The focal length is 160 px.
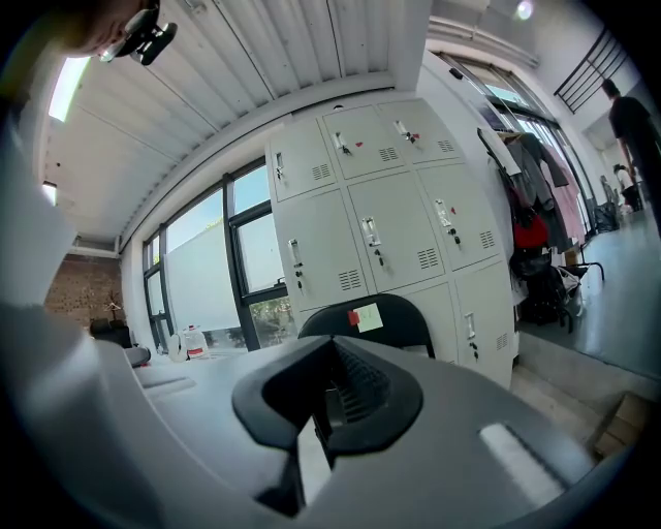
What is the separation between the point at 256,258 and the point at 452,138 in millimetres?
1711

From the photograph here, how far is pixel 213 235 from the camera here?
5.136 feet

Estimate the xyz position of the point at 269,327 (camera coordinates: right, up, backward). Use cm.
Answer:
(-63.3, -65.6, -139.7)

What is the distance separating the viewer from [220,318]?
1461mm

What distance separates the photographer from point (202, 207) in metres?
1.662

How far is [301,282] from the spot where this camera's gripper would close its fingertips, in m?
0.467

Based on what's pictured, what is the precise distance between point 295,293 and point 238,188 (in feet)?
5.686

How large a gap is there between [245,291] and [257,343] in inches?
21.56

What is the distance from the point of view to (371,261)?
529 millimetres

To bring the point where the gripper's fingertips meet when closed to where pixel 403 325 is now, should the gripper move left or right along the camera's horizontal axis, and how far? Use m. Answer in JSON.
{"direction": "right", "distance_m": 0.227}

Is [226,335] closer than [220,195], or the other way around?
[226,335]

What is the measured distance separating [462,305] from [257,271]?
1562 millimetres

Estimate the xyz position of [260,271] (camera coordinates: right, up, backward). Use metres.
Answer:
(-0.709, -0.106, -1.434)

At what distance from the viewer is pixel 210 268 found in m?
1.530

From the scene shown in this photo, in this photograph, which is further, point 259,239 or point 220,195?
point 220,195

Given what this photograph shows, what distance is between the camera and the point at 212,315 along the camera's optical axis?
58.51 inches

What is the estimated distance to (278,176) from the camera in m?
0.613

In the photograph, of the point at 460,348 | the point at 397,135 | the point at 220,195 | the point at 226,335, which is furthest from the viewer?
the point at 220,195

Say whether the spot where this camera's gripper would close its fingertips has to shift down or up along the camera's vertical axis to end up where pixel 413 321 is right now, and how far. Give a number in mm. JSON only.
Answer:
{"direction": "down", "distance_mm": 144}

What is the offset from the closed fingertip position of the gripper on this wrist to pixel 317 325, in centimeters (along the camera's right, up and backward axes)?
(-4.5, -16.2, -37.8)

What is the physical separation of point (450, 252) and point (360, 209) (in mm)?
367

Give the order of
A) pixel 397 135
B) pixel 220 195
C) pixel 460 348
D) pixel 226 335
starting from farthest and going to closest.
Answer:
pixel 220 195 → pixel 226 335 → pixel 397 135 → pixel 460 348

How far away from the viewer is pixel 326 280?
21.52 inches

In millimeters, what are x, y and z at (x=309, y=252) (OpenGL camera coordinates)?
(-88, 28, -564)

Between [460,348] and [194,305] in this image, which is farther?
[194,305]

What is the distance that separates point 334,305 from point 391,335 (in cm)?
21.3

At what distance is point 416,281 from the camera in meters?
0.500
